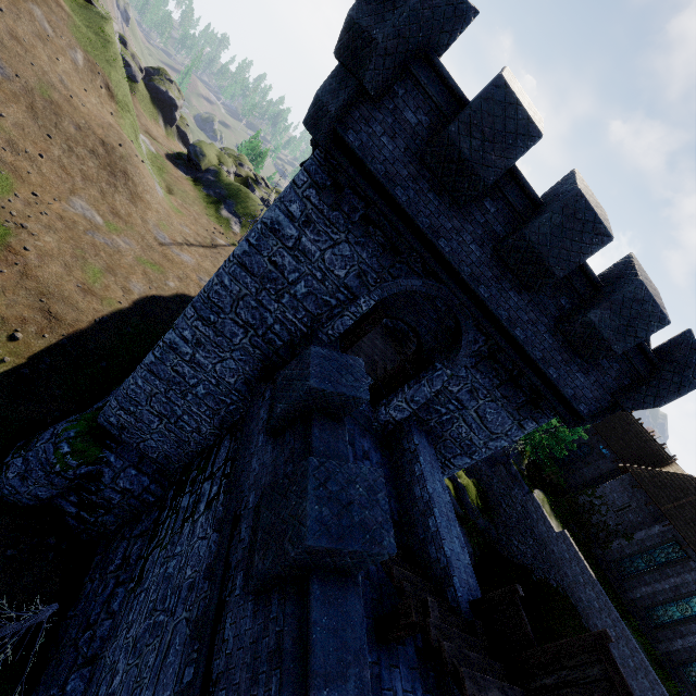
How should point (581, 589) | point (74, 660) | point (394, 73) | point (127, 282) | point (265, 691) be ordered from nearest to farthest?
point (265, 691) → point (394, 73) → point (74, 660) → point (127, 282) → point (581, 589)

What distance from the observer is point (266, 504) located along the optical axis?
5668mm

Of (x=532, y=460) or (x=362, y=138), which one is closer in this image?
(x=362, y=138)

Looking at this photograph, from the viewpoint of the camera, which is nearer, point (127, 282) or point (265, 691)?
point (265, 691)

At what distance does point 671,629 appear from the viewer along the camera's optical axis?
2364 centimetres

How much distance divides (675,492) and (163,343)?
118 feet

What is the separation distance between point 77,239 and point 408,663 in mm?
24169

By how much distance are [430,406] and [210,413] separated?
718 centimetres

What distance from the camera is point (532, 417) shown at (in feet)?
33.8

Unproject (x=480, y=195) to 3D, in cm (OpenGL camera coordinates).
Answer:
(282, 326, -743)

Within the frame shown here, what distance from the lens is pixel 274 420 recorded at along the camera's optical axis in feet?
24.3

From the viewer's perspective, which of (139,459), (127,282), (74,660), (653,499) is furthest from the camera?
(653,499)

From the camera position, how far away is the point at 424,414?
10.7 m

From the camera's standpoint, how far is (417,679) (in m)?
6.33

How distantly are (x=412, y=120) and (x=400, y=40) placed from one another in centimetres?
125

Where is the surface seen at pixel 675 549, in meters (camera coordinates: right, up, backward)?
(23.58, -14.51, -25.03)

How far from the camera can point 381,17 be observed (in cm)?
608

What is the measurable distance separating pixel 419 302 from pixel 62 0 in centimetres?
4067

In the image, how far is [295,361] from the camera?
803 cm

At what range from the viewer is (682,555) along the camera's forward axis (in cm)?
2473

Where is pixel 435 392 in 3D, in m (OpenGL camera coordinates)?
(2.53, -1.27, -10.05)

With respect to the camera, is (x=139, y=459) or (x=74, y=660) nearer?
(x=74, y=660)

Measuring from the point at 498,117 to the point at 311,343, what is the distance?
6.26 m
